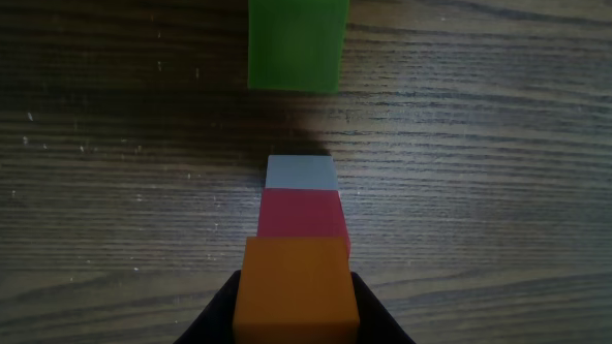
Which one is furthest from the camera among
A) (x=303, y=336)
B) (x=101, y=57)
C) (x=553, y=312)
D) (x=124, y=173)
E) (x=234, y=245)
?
(x=553, y=312)

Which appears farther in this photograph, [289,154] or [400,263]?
[400,263]

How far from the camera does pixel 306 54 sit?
0.295 feet

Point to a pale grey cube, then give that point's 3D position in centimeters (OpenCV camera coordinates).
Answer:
(302, 174), at (-0.1, 0.1, 12.2)

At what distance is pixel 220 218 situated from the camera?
0.484 ft

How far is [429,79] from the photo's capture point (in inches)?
4.84

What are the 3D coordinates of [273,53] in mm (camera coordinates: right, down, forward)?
(-9, -32, 89)

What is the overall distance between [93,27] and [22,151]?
6.0 cm

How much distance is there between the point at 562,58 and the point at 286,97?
0.10 metres

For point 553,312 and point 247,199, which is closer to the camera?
point 247,199

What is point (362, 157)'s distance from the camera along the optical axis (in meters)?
0.14

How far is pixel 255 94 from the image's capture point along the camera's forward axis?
122mm

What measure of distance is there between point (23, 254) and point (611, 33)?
25.5 centimetres

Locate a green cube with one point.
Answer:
(297,39)

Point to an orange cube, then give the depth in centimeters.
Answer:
(292, 303), 7.2 centimeters

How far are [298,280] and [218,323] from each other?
21 mm

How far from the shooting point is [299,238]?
0.286ft

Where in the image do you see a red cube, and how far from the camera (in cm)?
(300, 217), 10.1 cm

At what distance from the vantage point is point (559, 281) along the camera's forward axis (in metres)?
0.18

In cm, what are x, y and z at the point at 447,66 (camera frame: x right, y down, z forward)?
(5.1, -3.8, 12.1)

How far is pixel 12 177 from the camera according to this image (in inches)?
5.17
